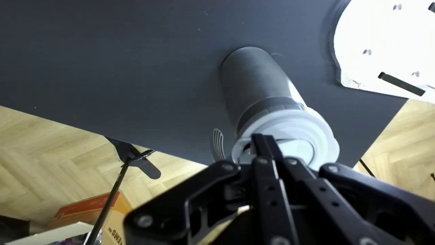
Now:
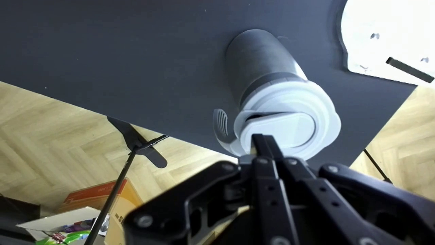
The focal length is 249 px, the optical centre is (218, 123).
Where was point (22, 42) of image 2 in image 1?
[10, 62]
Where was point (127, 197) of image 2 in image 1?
[120, 210]
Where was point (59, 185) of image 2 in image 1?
[50, 200]
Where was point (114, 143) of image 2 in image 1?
[106, 155]
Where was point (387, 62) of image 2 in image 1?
[379, 76]
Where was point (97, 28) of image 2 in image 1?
[89, 47]
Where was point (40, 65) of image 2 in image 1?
[29, 85]
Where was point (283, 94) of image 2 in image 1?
[282, 122]
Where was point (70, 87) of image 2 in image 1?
[61, 107]
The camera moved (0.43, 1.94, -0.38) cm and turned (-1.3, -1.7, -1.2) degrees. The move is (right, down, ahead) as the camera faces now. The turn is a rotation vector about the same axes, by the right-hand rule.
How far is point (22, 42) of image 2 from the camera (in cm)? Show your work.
Same point in image 1: (10, 62)
Lens distortion: small
With the camera's turn undone = (10, 62) rotated by (1.3, 1.7, 1.2) degrees = (22, 53)
Disparity in y = 53 - 42 = 11 px
Pixels from centre = 53 - 123 = -70 px
Depth = (focal length * move down - pixels from centre * move ahead) / disparity = (249 * 1.94 - (-70) * (-0.38)) / 11 = (483.06 - 26.6) / 11 = 456.46 / 11 = 41.5 cm
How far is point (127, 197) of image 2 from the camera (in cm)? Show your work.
Same point in image 1: (120, 210)
Lens distortion: small
With the camera's turn undone = (120, 210) rotated by (1.3, 1.7, 1.2) degrees = (127, 201)
Disparity in y = 201 - 197 = 4 px, too small to triangulate
Estimated depth ≈ 147.2 cm
